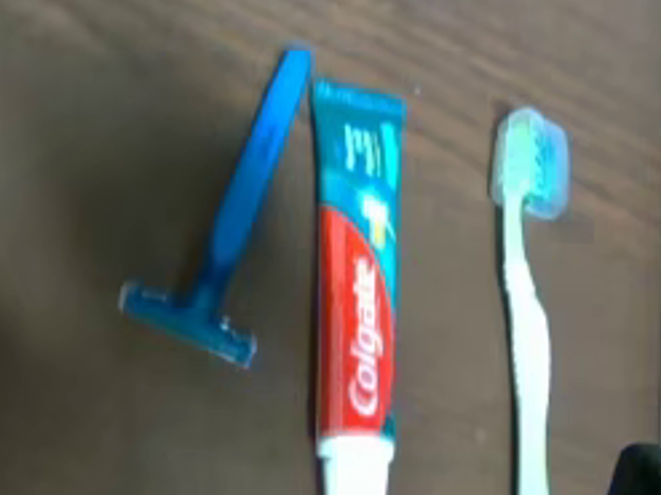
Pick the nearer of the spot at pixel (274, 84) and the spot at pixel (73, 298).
spot at pixel (73, 298)

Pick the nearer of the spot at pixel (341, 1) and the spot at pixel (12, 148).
spot at pixel (12, 148)

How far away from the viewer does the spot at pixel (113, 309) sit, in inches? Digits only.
10.1

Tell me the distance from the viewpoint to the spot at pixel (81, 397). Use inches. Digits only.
9.6

